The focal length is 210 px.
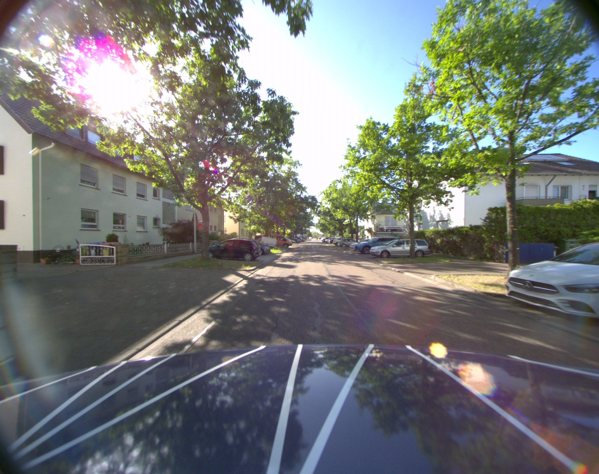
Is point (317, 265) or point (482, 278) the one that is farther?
point (317, 265)

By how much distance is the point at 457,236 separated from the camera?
49.0 feet

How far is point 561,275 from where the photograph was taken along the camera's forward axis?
450 centimetres

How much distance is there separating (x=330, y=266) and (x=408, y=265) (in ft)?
15.5

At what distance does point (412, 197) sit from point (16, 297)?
17.4 metres

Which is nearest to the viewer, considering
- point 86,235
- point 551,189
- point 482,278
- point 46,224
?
point 482,278

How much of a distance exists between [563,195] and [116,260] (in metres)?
33.3

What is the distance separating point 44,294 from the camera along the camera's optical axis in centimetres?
587

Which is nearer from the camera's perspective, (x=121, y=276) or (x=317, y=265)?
(x=121, y=276)

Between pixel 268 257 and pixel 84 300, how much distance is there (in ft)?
43.4

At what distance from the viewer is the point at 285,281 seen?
8.23 m

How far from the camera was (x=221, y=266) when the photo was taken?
11.4 metres

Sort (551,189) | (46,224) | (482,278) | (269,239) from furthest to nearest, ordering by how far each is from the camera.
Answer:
(269,239) > (551,189) > (46,224) > (482,278)

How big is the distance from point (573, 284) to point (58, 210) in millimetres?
20609

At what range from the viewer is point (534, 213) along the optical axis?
474 inches

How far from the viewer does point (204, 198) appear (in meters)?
11.4

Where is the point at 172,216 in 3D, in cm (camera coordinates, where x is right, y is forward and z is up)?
(-1344, 2199, 237)

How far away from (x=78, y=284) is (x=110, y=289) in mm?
1432

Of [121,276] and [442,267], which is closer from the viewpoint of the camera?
[121,276]

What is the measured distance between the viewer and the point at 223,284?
7693 mm

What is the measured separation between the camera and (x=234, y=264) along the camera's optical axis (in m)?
12.4

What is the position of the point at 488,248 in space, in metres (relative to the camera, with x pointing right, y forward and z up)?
(11.21, 12.54, -0.55)

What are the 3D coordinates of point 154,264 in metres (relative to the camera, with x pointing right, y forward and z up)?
(-8.03, 11.55, -1.36)
